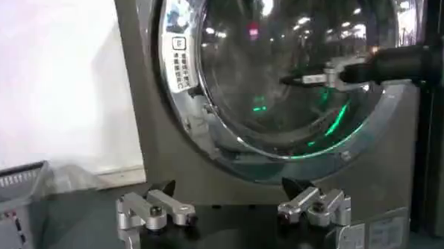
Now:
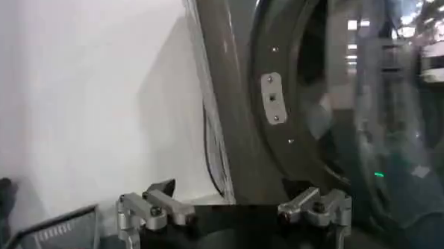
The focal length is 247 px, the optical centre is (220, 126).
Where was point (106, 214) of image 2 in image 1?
[57, 172]
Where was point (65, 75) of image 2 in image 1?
[19, 32]
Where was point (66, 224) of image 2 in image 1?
[12, 177]
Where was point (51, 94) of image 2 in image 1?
[3, 50]
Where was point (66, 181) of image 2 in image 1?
[18, 138]
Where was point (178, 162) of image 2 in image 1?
[131, 128]
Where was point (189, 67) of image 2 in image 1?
hidden
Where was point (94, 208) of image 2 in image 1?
[41, 164]
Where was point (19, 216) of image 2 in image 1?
out of view
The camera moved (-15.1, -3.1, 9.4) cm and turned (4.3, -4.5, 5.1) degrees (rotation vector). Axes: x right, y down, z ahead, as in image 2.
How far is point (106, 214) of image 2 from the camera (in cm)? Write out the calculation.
Same point in image 1: (57, 172)
Lens distortion: small
With the camera's turn undone = (57, 172) rotated by (-4.3, 4.5, -5.1) degrees = (86, 202)
Shift in x = 86 - 106 = -20 px
Pixels from centre = 86 - 220 = -134 px
Depth = (focal length * move right - pixels from centre * move ahead) / shift = (247 * (-15.1) - (-134) * 9.4) / (-20) = (-3729.7 - (-1259.6)) / (-20) = -2470.1 / (-20) = 123.5 cm
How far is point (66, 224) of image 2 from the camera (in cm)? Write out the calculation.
Same point in image 1: (12, 177)
Lens distortion: small
With the camera's turn undone = (12, 177) rotated by (-4.3, 4.5, -5.1) degrees = (45, 210)
Shift in x = 45 - 66 = -21 px
Pixels from centre = 45 - 220 = -175 px
Depth = (focal length * move right - pixels from centre * move ahead) / shift = (247 * (-15.1) - (-175) * 9.4) / (-21) = (-3729.7 - (-1645)) / (-21) = -2084.7 / (-21) = 99.3 cm
